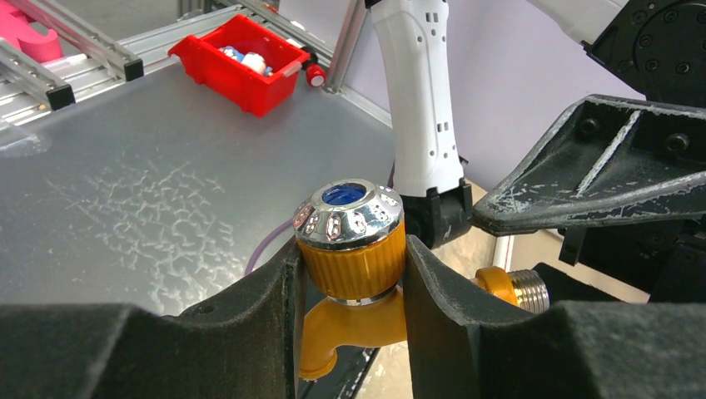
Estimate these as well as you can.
the red bin measured width (metres) ... 0.16
